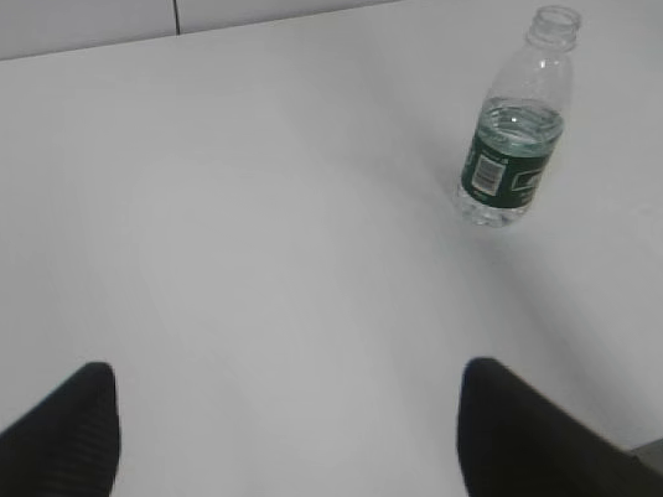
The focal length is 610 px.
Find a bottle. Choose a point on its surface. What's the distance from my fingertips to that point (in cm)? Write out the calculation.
Where the fingertips would meet: at (285, 386), depth: about 12.0 cm
Bottle: at (519, 122), depth: about 43.8 cm
Ahead = object depth - fingertip depth = 43.8 - 12.0 = 31.8 cm
Right of the fingertips: about 17.3 cm
Down from the fingertips: about -10.6 cm
Straight-line distance = sqrt(ahead^2 + right^2 + down^2) = sqrt(31.8^2 + 17.3^2 + (-10.6)^2) = 37.7 cm
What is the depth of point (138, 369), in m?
0.410
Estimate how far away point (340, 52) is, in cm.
68.6
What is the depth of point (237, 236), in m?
0.495
